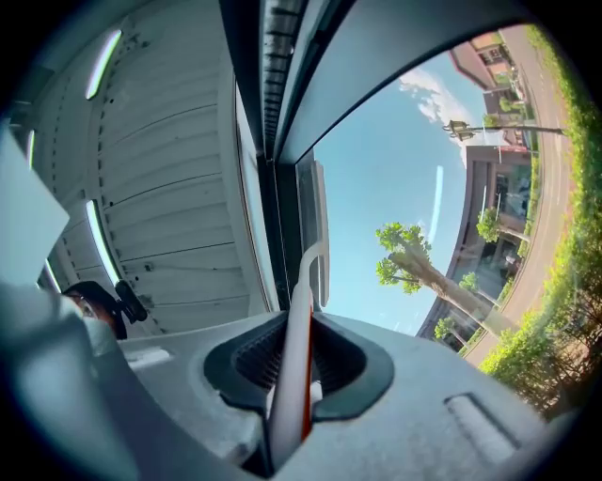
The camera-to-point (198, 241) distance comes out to 4 feet.
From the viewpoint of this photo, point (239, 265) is 5 feet away.
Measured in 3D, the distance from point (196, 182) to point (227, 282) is 4 feet.
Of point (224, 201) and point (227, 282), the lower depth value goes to point (224, 201).
